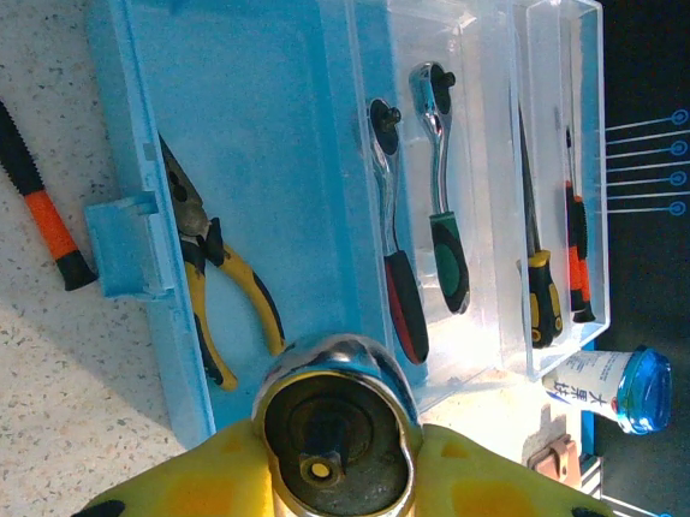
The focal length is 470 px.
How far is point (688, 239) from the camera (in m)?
0.577
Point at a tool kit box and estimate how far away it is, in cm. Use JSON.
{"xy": [289, 104], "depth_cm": 30.9}
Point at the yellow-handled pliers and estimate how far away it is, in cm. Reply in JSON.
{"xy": [203, 247], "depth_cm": 26.7}
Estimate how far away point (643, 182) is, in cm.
60.4
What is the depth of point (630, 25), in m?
0.591
